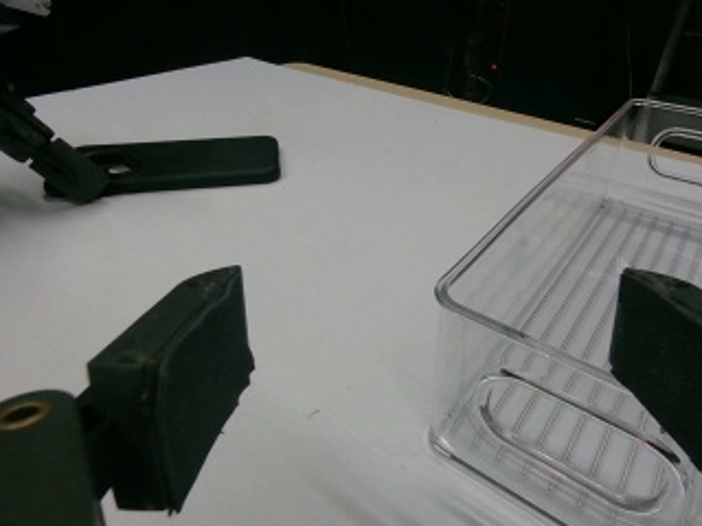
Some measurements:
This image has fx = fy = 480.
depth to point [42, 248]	11.8 inches.
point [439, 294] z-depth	5.4 inches.
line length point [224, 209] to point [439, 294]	9.1 inches.
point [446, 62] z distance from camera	64.3 inches.
